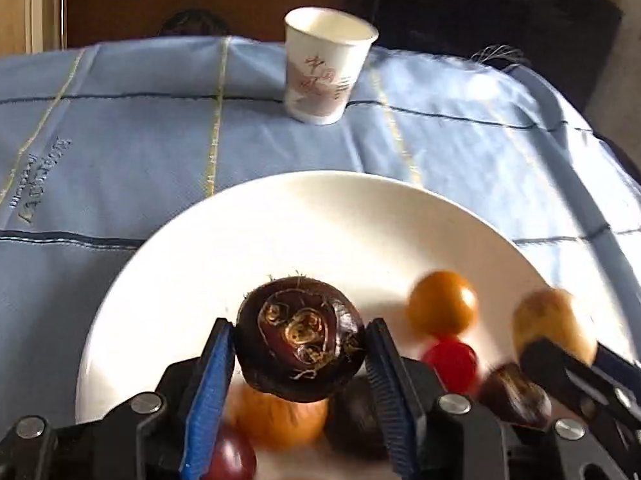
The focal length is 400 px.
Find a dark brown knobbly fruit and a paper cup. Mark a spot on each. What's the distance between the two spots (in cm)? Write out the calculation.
Dark brown knobbly fruit: at (302, 346), depth ≈ 10.9 cm
Paper cup: at (327, 73), depth ≈ 28.8 cm
Offset in the image plane ≈ 15.7 cm
Depth offset = 28.8 - 10.9 = 17.9 cm
Distance = √(offset in the image plane² + depth offset²) = √(15.7² + 17.9²) = 23.8 cm
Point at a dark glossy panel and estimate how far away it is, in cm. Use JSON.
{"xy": [485, 2], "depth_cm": 93.4}
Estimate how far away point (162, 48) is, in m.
0.368
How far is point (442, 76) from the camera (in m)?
0.428
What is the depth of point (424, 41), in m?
1.024
